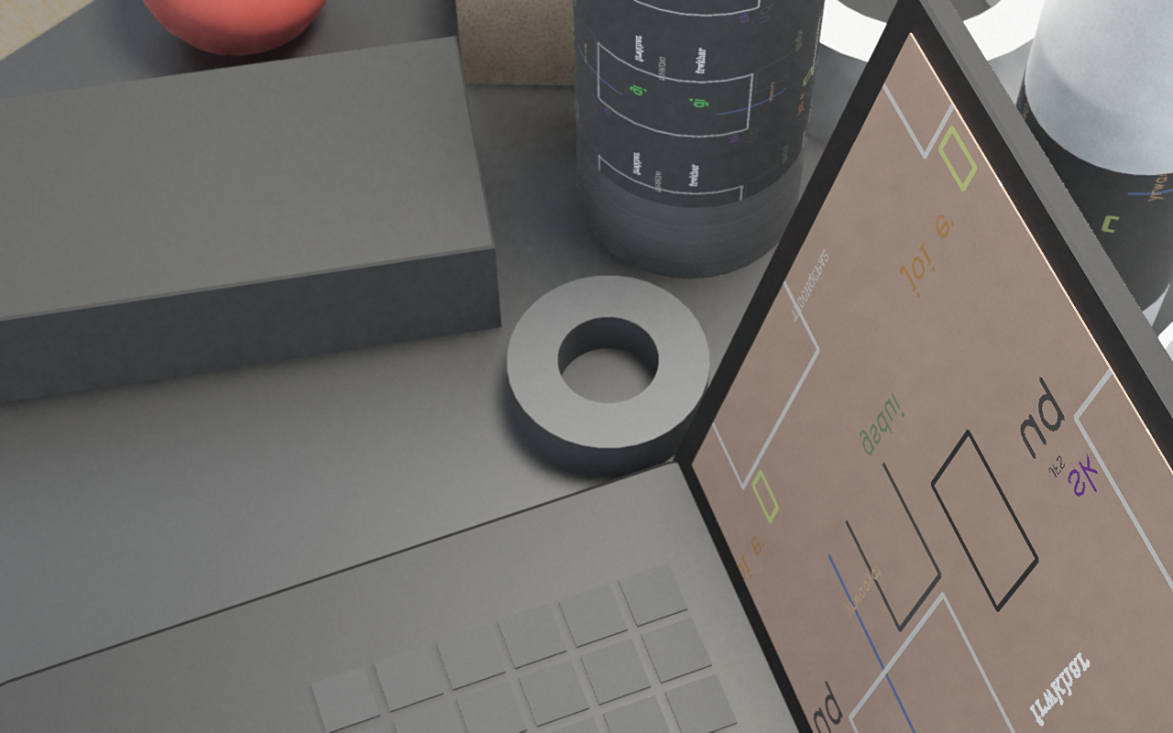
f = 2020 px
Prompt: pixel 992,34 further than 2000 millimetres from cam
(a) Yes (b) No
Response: b

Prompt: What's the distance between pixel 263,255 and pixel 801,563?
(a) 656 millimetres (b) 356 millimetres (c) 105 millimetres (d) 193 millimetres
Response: d

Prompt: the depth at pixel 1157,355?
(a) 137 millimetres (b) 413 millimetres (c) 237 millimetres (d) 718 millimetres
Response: b

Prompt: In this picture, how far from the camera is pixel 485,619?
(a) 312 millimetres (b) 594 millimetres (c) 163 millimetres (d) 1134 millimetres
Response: b

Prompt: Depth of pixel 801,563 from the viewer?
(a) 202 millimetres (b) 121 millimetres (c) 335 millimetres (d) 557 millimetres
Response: d

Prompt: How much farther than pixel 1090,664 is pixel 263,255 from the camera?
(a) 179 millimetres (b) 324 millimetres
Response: a

